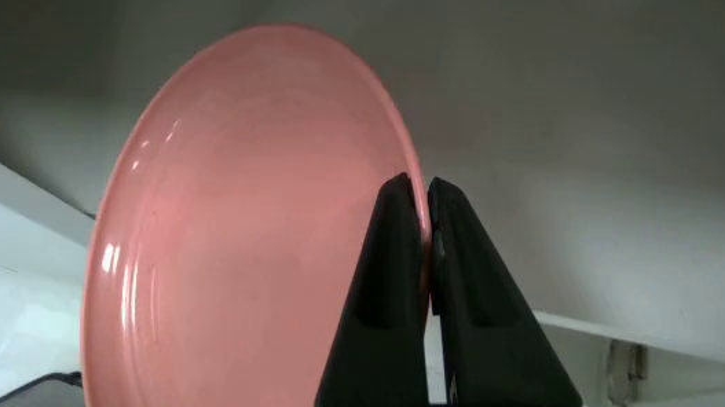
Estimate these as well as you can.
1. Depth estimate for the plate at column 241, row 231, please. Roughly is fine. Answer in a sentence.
The camera is 7 inches from the plate at column 241, row 231.
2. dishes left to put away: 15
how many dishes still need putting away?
15 dishes
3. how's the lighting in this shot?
it's fairly dim and uneven, with a few bright reflections on the glossy surface.
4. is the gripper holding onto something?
yes, it has something pinched between its fingers.
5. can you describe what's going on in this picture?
a black two-fingered gripper is pinching the rim of a shiny pink plate. behind it is a plain greyish surface, with some white surfaces at the lower left and lower right.
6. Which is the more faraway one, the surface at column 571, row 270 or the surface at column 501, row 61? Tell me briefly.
Probably the surface at column 501, row 61.
